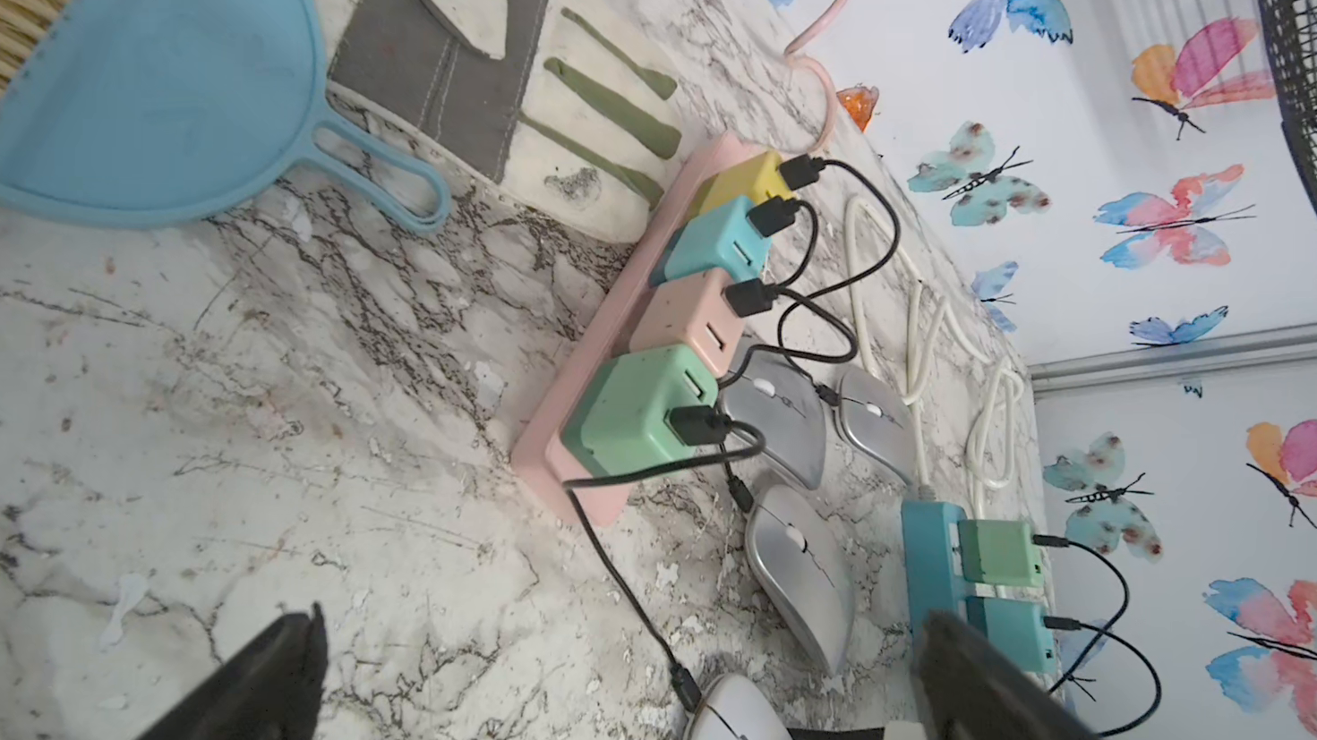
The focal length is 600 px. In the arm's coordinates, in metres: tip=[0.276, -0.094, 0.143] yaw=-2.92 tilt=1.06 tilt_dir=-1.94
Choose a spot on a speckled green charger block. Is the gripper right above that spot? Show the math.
Speckled green charger block: pixel (637, 415)
Spot straight below the gripper: (305, 583)
Gap right in the image: about 0.073 m
Gap up in the image: about 0.047 m
Image right, in the arm's axes = (cos(yaw), sin(yaw)) = (cos(-2.92), sin(-2.92)) = (-0.976, -0.220)
Image up, in the arm's axes = (-sin(yaw), cos(yaw)) = (0.220, -0.976)
Move = gap right * image right + gap up * image up = 0.073 * (-0.976, -0.220) + 0.047 * (0.220, -0.976) = (-0.061, -0.062) m
New position = tip + move = (0.276, -0.094) + (-0.061, -0.062) = (0.215, -0.156) m
Distance to move = sqrt((-0.061)^2 + (-0.062)^2) = 0.087 m
Lined up (within 0.02 m)? 0.087 >= 0.02, so no
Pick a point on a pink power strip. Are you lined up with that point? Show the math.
Pink power strip: pixel (581, 359)
Spot straight below the gripper: (305, 583)
Gap right in the image: about 0.093 m
Gap up in the image: about 0.077 m
Image right, in the arm's axes = (cos(yaw), sin(yaw)) = (cos(-2.92), sin(-2.92)) = (-0.976, -0.220)
Image up, in the arm's axes = (-sin(yaw), cos(yaw)) = (0.220, -0.976)
Move = gap right * image right + gap up * image up = 0.093 * (-0.976, -0.220) + 0.077 * (0.220, -0.976) = (-0.074, -0.096) m
New position = tip + move = (0.276, -0.094) + (-0.074, -0.096) = (0.202, -0.190) m
Distance to move = sqrt((-0.074)^2 + (-0.096)^2) = 0.121 m
Lined up (within 0.02 m)? 0.121 >= 0.02, so no
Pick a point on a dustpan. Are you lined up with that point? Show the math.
Dustpan: pixel (149, 62)
Spot straight below the gripper: (305, 583)
Gap right in the image: about -0.068 m
Gap up in the image: about 0.134 m
Image right, in the arm's axes = (cos(yaw), sin(yaw)) = (cos(-2.92), sin(-2.92)) = (-0.976, -0.220)
Image up, in the arm's axes = (-sin(yaw), cos(yaw)) = (0.220, -0.976)
Move = gap right * image right + gap up * image up = -0.068 * (-0.976, -0.220) + 0.134 * (0.220, -0.976) = (0.096, -0.116) m
New position = tip + move = (0.276, -0.094) + (0.096, -0.116) = (0.372, -0.210) m
Distance to move = sqrt(0.096^2 + (-0.116)^2) = 0.151 m
Lined up (within 0.02 m)? 0.151 >= 0.02, so no
